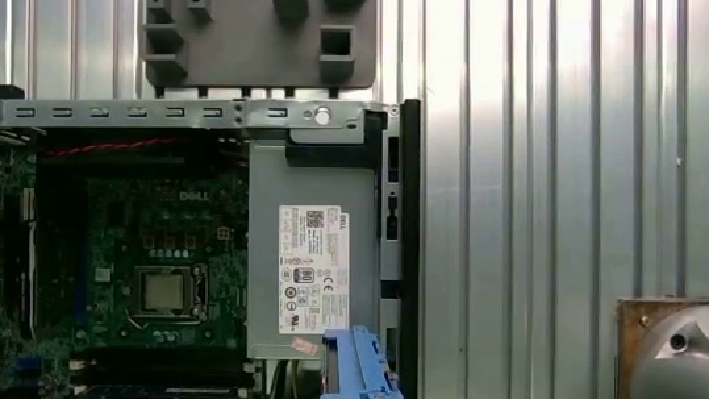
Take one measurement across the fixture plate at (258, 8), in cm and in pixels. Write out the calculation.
Physical size ≈ 20.3 cm
Edge pixels: (146, 2), (378, 2)
Size in the image = 378 - 146 = 232 px
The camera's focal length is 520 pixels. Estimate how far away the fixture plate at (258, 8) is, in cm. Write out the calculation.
Distance from the camera = focal length × physical size / size in the image = 520 × 20.3 / 232 = 45.5 cm
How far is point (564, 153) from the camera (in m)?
0.470
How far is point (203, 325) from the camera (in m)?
0.454
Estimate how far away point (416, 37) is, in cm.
47.2
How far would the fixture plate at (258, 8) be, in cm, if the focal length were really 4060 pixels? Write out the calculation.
Distance from the camera = focal length × physical size / size in the image = 4060 × 20.3 / 232 = 355.2 cm
